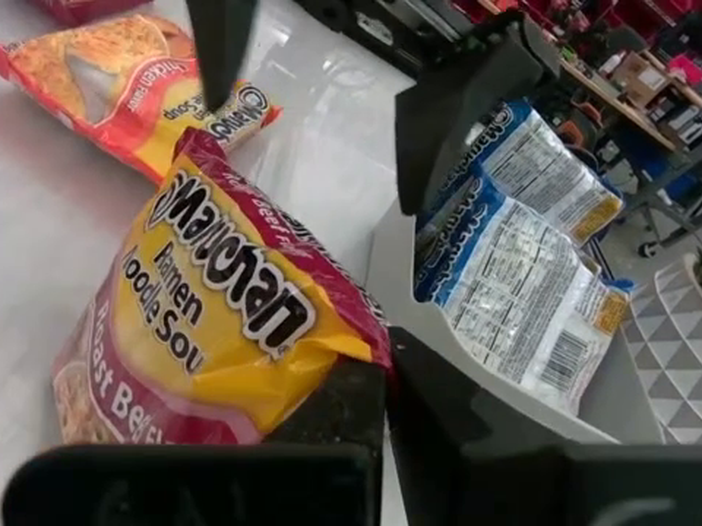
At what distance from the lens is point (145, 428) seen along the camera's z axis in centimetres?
11.0

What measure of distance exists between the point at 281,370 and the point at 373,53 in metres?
0.579

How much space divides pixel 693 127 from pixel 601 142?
21.01 inches

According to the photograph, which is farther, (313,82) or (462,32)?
(313,82)

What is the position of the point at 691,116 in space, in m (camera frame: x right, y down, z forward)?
(2.252, -0.975, 3.212)

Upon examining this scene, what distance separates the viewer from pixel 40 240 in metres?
0.202

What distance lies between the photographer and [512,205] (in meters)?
0.261

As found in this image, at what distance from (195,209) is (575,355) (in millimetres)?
212

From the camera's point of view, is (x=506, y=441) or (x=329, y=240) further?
(x=329, y=240)

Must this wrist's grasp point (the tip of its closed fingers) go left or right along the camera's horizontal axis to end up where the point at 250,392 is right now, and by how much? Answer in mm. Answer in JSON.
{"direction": "left", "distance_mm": 27}

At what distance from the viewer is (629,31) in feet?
10.796

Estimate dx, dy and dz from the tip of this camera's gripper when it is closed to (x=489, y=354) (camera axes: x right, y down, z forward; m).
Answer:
(0.064, 0.027, 0.134)

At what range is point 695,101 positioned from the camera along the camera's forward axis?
3.164 m

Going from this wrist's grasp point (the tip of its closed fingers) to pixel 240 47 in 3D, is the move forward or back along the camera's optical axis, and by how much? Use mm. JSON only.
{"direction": "forward", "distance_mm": 23}

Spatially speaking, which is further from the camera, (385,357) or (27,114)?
(27,114)

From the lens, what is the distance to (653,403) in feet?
0.868

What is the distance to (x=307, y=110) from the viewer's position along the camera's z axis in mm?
414

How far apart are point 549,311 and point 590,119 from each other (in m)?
3.149

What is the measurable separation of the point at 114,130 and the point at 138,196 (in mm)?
35

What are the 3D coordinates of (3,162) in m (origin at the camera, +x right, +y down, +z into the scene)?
(-0.163, -0.047, 0.214)

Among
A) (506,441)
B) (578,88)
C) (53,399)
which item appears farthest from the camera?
(578,88)

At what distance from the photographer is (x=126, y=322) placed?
0.127 m

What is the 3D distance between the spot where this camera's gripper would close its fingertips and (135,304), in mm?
68

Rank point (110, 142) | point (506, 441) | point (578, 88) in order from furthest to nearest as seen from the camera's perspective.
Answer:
point (578, 88)
point (110, 142)
point (506, 441)

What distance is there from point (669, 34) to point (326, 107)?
447.4 centimetres

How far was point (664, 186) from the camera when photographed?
3.313 m

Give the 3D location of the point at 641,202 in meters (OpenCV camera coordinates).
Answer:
(2.061, -0.431, 3.432)
